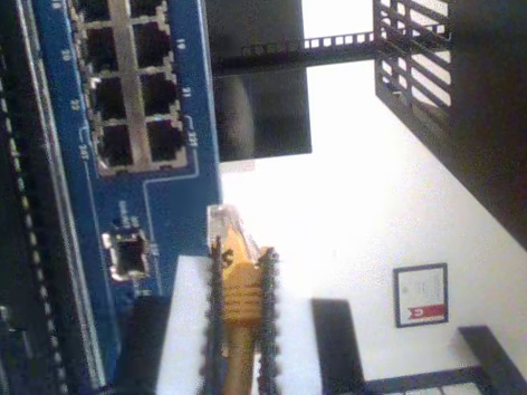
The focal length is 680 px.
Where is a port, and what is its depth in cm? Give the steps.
Pixel: (153, 44)
Edges: (150, 24), (155, 65)
Size in the image = sqrt((155 - 150)**2 + (65 - 24)**2) = 41 px
Physical size ~ 1.2 cm
Depth = focal length * physical size / size in the image = 680 * 1.2 / 41 = 19.9 cm
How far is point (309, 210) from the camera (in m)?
3.594
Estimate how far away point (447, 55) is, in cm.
44.5
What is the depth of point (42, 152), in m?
0.185
